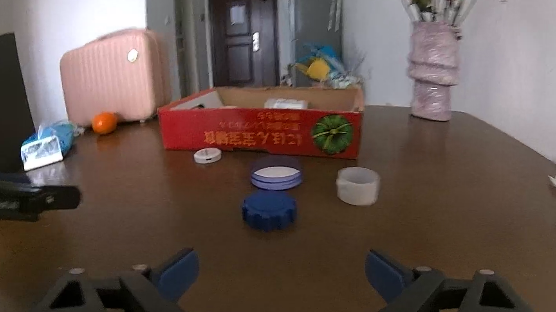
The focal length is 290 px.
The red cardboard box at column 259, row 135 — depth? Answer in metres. 0.428 metres.
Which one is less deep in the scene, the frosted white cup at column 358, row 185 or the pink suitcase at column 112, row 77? The frosted white cup.
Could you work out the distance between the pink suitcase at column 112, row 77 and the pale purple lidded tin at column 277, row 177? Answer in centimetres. 56.4 centimetres.
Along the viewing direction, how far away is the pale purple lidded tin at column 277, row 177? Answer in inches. 13.6 inches.
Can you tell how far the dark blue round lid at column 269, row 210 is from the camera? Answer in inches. 10.6 inches.
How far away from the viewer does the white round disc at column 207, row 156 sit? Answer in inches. 16.5 inches.
